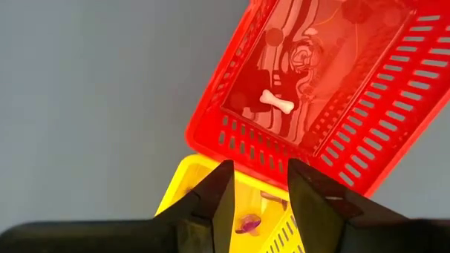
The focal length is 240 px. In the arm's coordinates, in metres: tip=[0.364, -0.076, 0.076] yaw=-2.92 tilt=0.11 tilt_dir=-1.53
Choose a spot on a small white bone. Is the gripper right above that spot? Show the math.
Small white bone: at (284, 104)
Going straight down, the gripper lands at: (252, 145)
Error right in the image ≈ 0.026 m
Error up in the image ≈ 0.022 m
Image right, in the arm's axes = (cos(yaw), sin(yaw)) = (cos(-2.92), sin(-2.92)) = (-0.976, -0.220)
Image up, in the arm's axes = (-sin(yaw), cos(yaw)) = (0.220, -0.976)
Move = error right * image right + error up * image up = 0.026 * (-0.976, -0.220) + 0.022 * (0.220, -0.976) = (-0.021, -0.027) m
New position = tip + move = (0.364, -0.076) + (-0.021, -0.027) = (0.343, -0.103) m
Distance to move = sqrt((-0.021)^2 + (-0.027)^2) = 0.034 m
Lined up (within 0.02 m)? 0.034 >= 0.02, so no
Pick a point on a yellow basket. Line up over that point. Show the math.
Yellow basket: at (272, 248)
Going straight down, the gripper lands at: (252, 145)
Error right in the image ≈ 0.022 m
Error up in the image ≈ -0.102 m
Image right, in the arm's axes = (cos(yaw), sin(yaw)) = (cos(-2.92), sin(-2.92)) = (-0.976, -0.220)
Image up, in the arm's axes = (-sin(yaw), cos(yaw)) = (0.220, -0.976)
Move = error right * image right + error up * image up = 0.022 * (-0.976, -0.220) + (-0.102) * (0.220, -0.976) = (-0.044, 0.095) m
New position = tip + move = (0.364, -0.076) + (-0.044, 0.095) = (0.320, 0.019) m
Distance to move = sqrt((-0.044)^2 + 0.095^2) = 0.105 m
Lined up to begin with (within 0.02 m)? 0.105 >= 0.02, so no
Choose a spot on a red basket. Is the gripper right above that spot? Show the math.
Red basket: at (367, 60)
Going straight down, the gripper lands at: (252, 145)
Error right in the image ≈ 0.085 m
Error up in the image ≈ 0.053 m
Image right, in the arm's axes = (cos(yaw), sin(yaw)) = (cos(-2.92), sin(-2.92)) = (-0.976, -0.220)
Image up, in the arm's axes = (-sin(yaw), cos(yaw)) = (0.220, -0.976)
Move = error right * image right + error up * image up = 0.085 * (-0.976, -0.220) + 0.053 * (0.220, -0.976) = (-0.071, -0.070) m
New position = tip + move = (0.364, -0.076) + (-0.071, -0.070) = (0.293, -0.146) m
Distance to move = sqrt((-0.071)^2 + (-0.070)^2) = 0.100 m
Lined up (within 0.02 m)? 0.100 >= 0.02, so no
